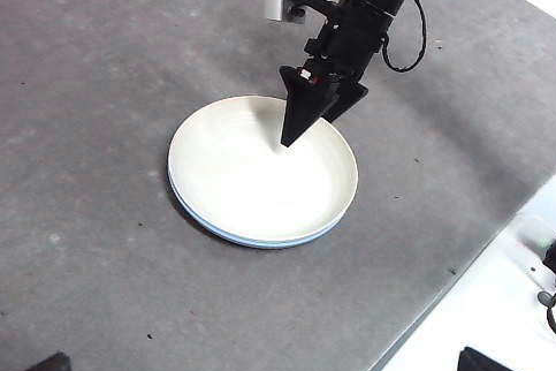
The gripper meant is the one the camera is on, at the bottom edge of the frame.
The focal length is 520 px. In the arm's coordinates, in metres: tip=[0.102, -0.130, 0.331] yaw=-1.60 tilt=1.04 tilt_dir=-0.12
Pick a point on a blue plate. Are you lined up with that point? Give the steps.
Blue plate: pixel (235, 239)
Where the gripper would land if it went straight down: below the image
Offset right in the image ≈ 0.008 m
Offset up in the image ≈ 0.264 m
Image right, in the arm's axes = (cos(yaw), sin(yaw)) = (cos(-1.60), sin(-1.60)) = (-0.029, -1.000)
Image up, in the arm's axes = (-sin(yaw), cos(yaw)) = (1.000, -0.029)
Move = offset right * image right + offset up * image up = 0.008 * (-0.029, -1.000) + 0.264 * (1.000, -0.029) = (0.264, -0.016) m
New position = tip + move = (0.102, -0.130) + (0.264, -0.016) = (0.366, -0.146) m
Length of the move = sqrt(0.264^2 + (-0.016)^2) = 0.264 m
Lined up (within 0.02 m)? 0.264 >= 0.02, so no
